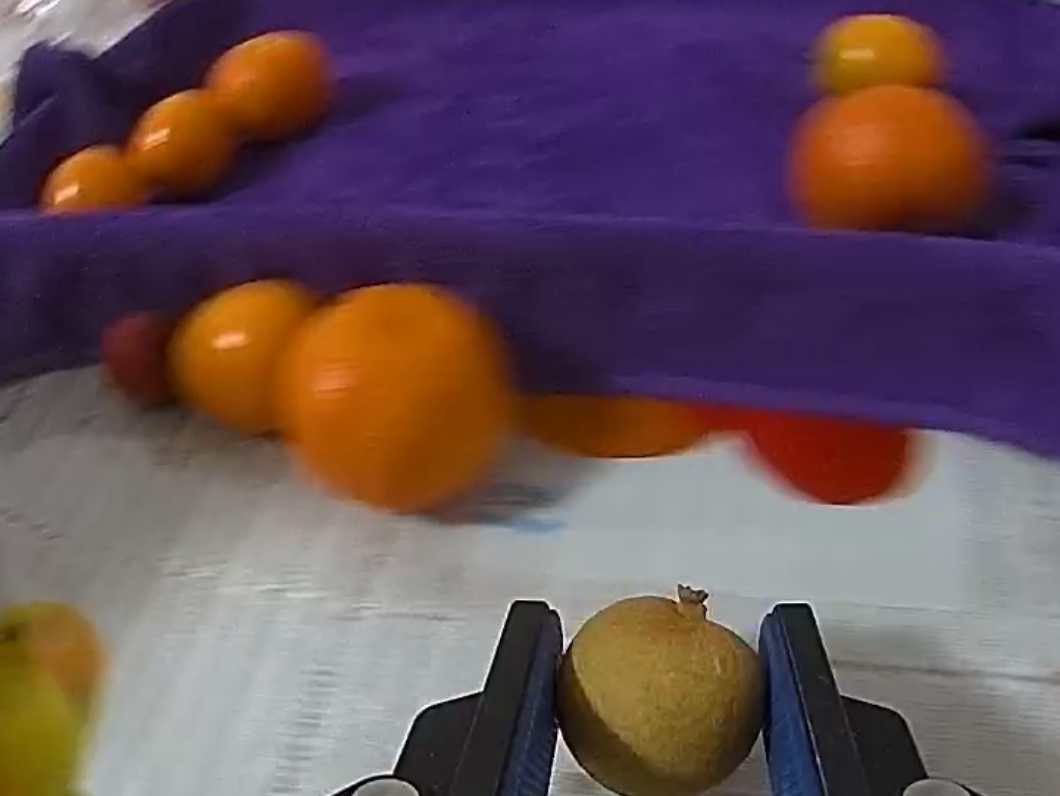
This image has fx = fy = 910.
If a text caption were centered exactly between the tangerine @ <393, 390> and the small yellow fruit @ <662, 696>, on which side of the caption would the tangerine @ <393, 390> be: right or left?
left
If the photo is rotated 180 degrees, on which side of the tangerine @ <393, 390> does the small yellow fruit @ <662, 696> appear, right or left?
left
